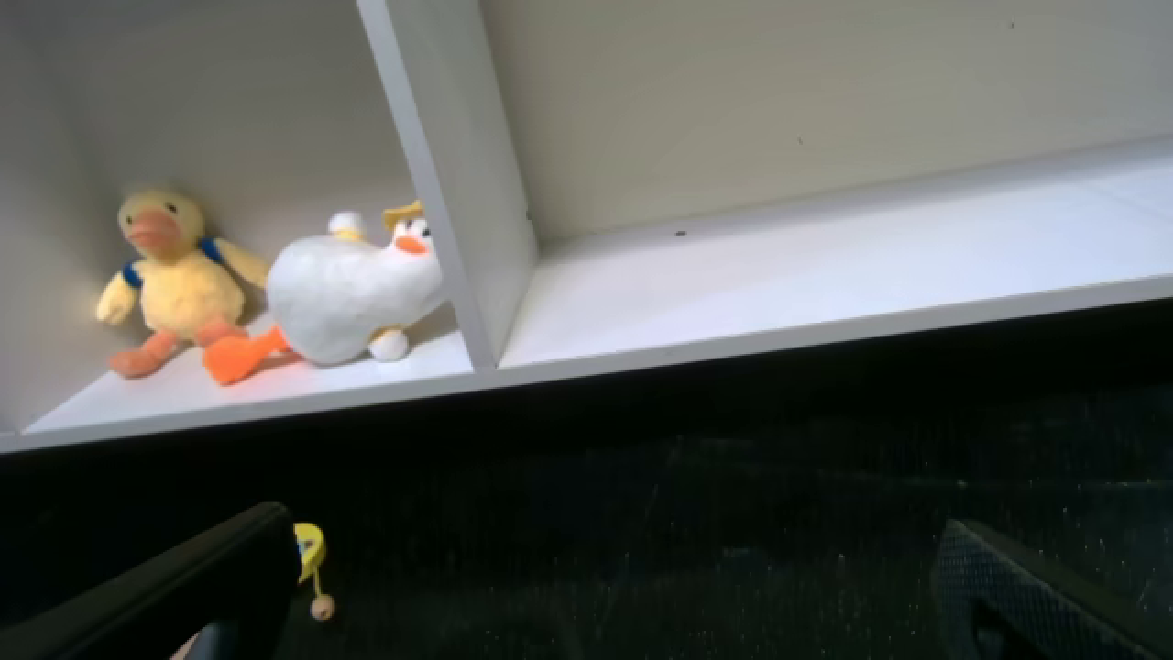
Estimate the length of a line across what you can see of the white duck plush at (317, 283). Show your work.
Real size ≈ 7.5 cm
Opposite edges: (311, 238), (329, 363)
Size in pixels = √((329 - 311)² + (363 - 238)²) = 126 px
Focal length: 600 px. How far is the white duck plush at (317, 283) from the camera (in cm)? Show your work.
Depth = focal length × real size / size in pixels = 600 × 7.5 / 126 = 35.7 cm
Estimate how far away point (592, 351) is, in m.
0.32
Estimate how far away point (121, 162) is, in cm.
45.0
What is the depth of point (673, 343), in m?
0.31
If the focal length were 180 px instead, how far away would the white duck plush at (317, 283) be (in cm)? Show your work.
Depth = focal length × real size / size in pixels = 180 × 7.5 / 126 = 10.7 cm
